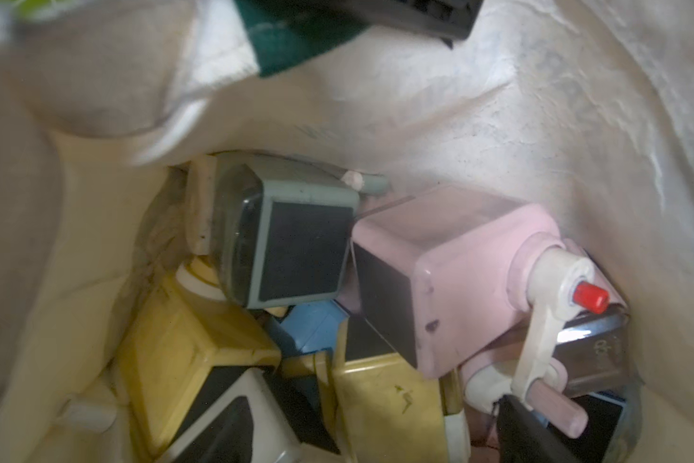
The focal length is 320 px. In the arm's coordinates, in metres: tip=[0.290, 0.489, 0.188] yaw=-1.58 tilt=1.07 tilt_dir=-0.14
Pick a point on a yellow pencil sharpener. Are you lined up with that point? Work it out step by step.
Yellow pencil sharpener: pixel (389, 413)
Spot straight below the gripper: (334, 435)
Offset right in the picture: about 0.023 m
Offset up in the picture: about 0.008 m
Picture right, in the arm's axes = (cos(yaw), sin(yaw)) = (cos(-1.58), sin(-1.58)) = (-0.009, -1.000)
Picture up, in the arm's axes = (-sin(yaw), cos(yaw)) = (1.000, -0.009)
Move = offset right * picture right + offset up * picture up = 0.023 * (-0.009, -1.000) + 0.008 * (1.000, -0.009) = (0.008, -0.023) m
Target = tip + move = (0.290, 0.489) + (0.008, -0.023) = (0.298, 0.466) m
Distance to move = sqrt(0.008^2 + (-0.023)^2) = 0.024 m
Lined up (within 0.02 m)? 0.024 >= 0.02, so no
